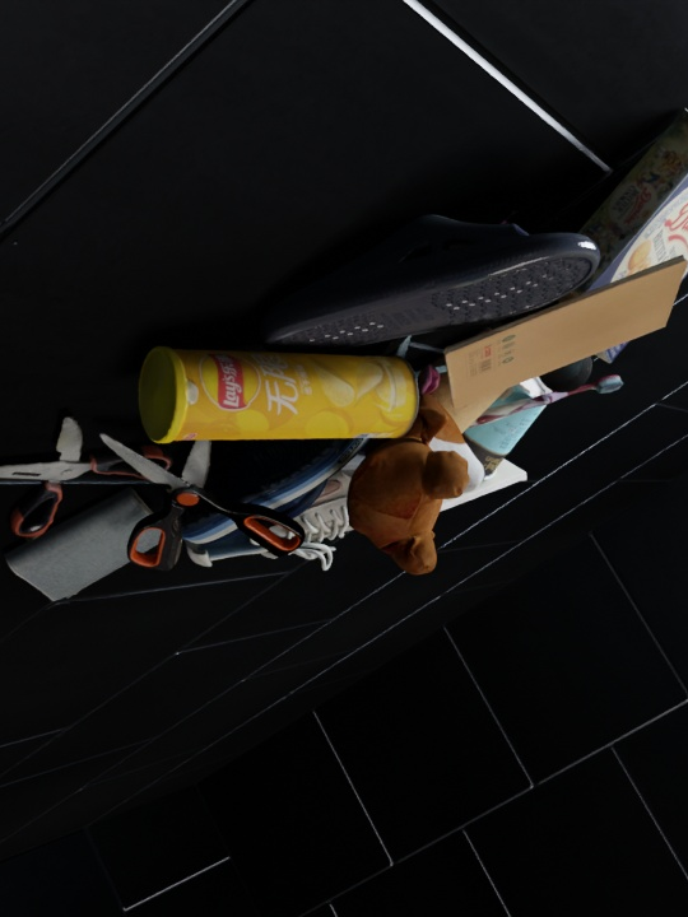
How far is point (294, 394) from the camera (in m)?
0.876
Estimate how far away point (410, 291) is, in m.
0.853
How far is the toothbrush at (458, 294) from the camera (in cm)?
102.5
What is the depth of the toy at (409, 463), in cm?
105.9
